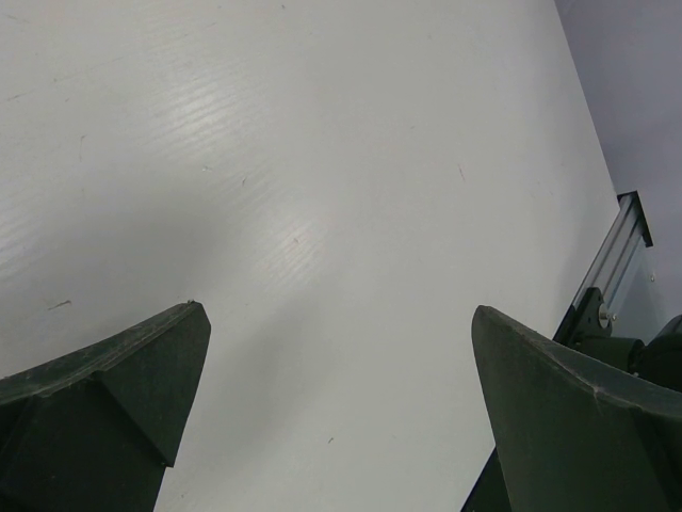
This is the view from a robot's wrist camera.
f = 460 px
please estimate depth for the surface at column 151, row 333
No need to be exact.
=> about 113 millimeters
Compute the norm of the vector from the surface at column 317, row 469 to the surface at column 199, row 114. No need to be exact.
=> about 215 millimeters
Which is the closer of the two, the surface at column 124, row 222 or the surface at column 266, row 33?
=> the surface at column 124, row 222
